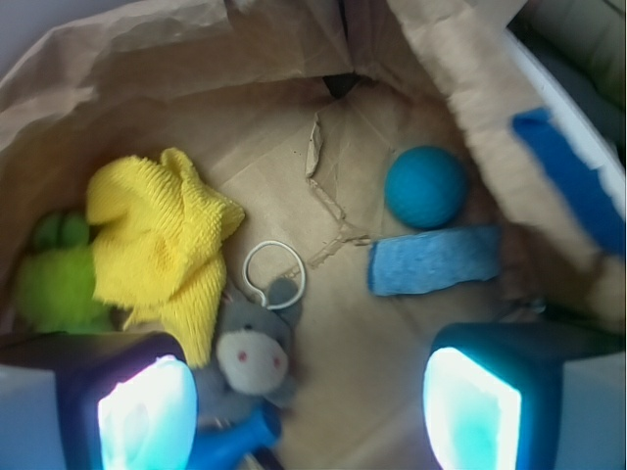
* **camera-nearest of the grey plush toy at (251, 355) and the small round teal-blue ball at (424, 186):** the grey plush toy
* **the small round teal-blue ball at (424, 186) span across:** 40 mm
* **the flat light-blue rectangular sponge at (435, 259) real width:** 28 mm
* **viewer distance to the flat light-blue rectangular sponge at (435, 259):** 150 mm
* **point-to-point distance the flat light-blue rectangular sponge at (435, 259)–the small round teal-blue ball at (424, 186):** 35 mm
